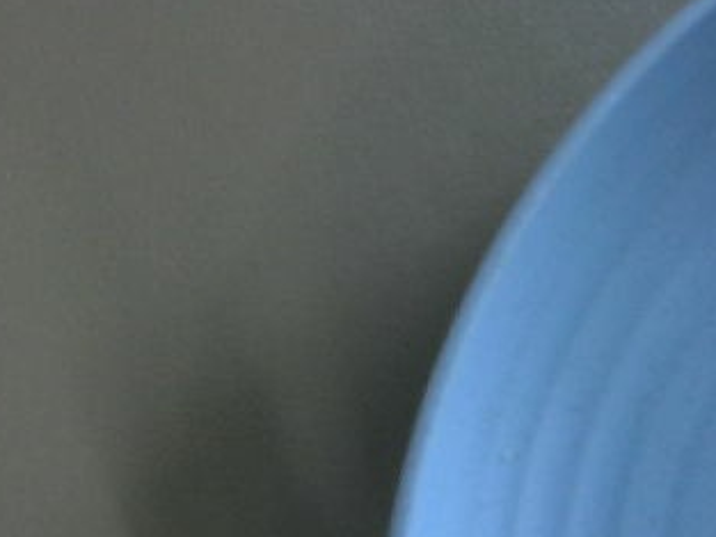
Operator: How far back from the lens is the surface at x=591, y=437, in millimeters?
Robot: About 158 millimeters
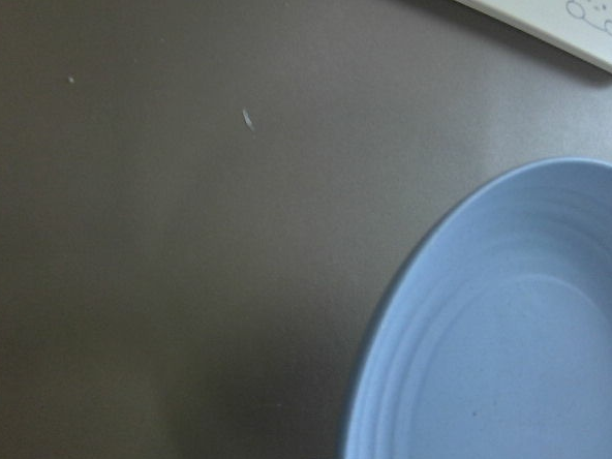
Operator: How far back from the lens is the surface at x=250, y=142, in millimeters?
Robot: About 242 millimeters
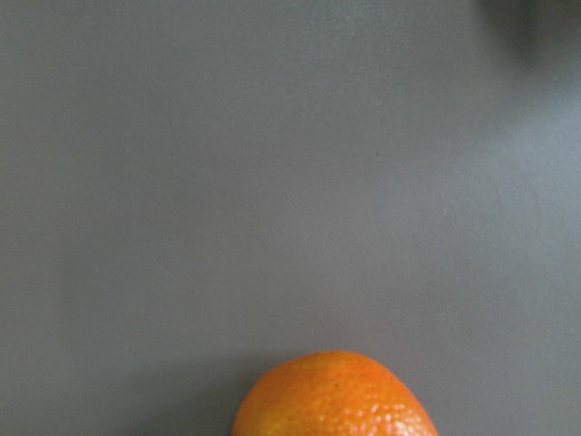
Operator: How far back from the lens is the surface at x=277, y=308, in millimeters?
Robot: About 168 millimeters
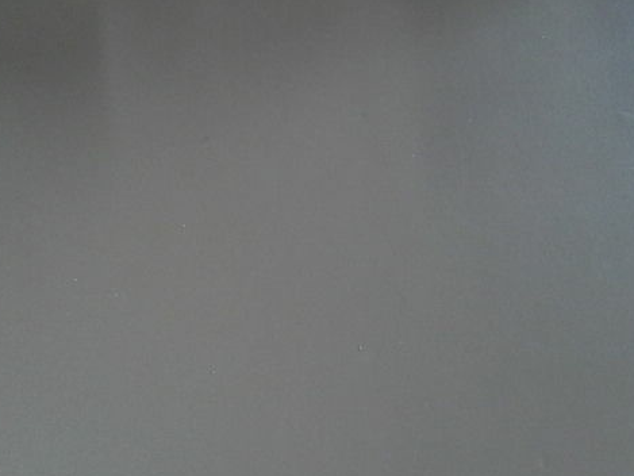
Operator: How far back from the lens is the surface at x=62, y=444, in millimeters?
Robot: About 317 millimeters
